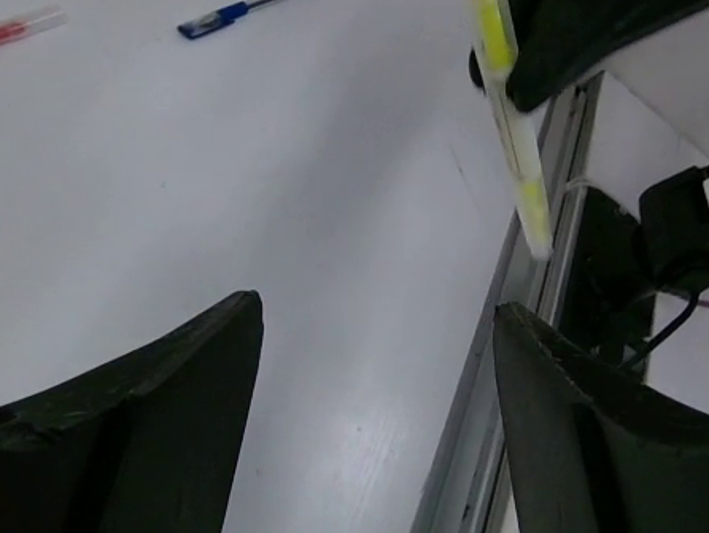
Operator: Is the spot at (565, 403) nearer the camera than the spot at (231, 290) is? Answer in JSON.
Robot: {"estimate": true}
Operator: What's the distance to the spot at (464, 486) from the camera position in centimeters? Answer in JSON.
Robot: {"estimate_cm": 44.3}
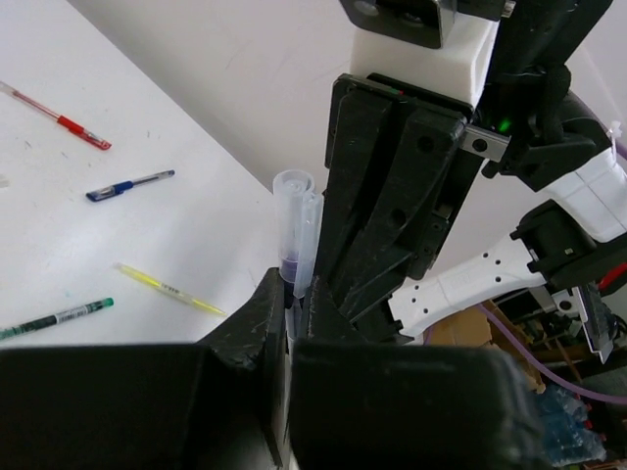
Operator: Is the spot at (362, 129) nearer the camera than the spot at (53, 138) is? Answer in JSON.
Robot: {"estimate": true}
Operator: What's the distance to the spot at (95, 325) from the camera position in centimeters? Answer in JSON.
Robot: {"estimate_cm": 38.7}
